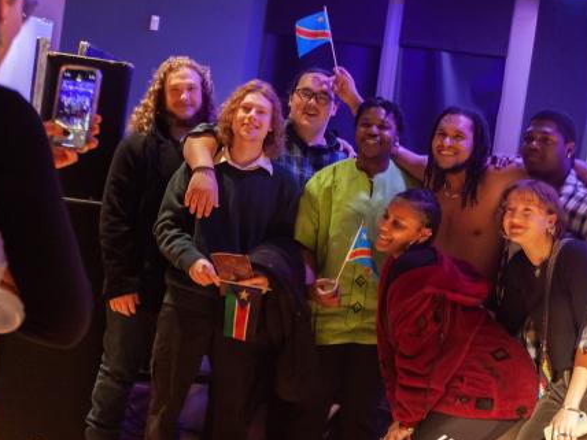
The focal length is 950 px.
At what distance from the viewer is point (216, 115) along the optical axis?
4068 mm

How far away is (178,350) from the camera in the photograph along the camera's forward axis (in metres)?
3.60

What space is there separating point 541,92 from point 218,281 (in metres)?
5.46

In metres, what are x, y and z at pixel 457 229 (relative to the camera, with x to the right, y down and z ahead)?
(0.60, 0.04, 3.49)

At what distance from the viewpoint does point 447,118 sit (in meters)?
3.49

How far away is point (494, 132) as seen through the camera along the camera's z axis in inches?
324

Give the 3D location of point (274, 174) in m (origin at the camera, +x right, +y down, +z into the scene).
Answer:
(-0.07, -0.17, 3.69)

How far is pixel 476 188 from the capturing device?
11.5ft

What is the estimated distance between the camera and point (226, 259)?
10.8 feet

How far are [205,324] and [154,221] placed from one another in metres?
0.52

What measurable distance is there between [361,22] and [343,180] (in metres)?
4.93

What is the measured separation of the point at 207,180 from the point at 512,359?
126cm

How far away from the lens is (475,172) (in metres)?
3.50

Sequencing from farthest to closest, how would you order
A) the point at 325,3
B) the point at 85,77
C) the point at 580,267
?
1. the point at 325,3
2. the point at 580,267
3. the point at 85,77

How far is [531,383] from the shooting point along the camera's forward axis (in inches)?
116

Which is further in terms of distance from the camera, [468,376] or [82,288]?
[468,376]

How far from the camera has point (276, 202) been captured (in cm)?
368

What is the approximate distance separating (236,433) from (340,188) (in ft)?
3.34

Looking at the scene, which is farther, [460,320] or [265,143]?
[265,143]

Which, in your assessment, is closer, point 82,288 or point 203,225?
point 82,288

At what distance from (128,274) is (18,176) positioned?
272cm

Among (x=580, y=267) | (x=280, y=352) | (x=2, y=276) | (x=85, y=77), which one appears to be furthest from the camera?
(x=280, y=352)

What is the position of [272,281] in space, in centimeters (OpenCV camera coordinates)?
(-8, 22, 342)
